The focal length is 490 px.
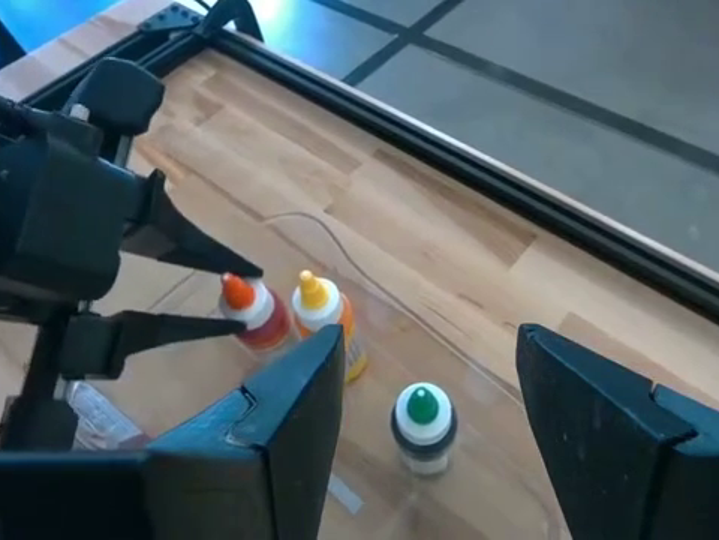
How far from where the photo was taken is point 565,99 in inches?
65.91

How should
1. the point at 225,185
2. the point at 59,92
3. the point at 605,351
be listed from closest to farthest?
1. the point at 605,351
2. the point at 225,185
3. the point at 59,92

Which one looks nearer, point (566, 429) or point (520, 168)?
point (566, 429)

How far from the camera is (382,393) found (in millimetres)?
342

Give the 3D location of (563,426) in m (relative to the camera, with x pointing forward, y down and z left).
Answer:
(0.083, 0.028, -0.036)

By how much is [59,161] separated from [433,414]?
0.180m

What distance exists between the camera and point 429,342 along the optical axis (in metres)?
0.356

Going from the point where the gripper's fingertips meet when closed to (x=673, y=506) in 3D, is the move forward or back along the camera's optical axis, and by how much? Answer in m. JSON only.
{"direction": "back", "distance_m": 0.052}

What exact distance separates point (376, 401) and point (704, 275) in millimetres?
256

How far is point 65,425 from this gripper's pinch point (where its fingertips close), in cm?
17.0

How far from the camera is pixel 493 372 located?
338mm

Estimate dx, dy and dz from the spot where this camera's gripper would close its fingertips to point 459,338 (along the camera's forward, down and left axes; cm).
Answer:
(24.7, 3.2, -5.5)

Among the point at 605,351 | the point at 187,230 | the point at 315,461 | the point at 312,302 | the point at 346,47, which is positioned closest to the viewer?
the point at 315,461

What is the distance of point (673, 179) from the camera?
1437 millimetres

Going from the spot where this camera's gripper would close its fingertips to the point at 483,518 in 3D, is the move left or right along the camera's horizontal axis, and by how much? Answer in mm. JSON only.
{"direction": "right", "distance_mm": 57}

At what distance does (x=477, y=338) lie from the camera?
1.158ft

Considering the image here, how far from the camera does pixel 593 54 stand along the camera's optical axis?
1781mm

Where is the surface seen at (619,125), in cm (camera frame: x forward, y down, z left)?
(157.9, -49.1, -88.2)

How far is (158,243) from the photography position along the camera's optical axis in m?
0.245

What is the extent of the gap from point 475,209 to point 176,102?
13.83 inches

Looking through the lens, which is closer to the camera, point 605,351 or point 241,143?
point 605,351

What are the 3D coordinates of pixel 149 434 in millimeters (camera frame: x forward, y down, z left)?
(351, 115, 147)

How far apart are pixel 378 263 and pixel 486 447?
0.163 meters

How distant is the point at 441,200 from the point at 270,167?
0.552 feet

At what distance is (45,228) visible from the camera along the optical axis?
0.162 m

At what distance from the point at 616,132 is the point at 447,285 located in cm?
150.3

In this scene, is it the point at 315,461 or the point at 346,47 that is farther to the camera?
the point at 346,47
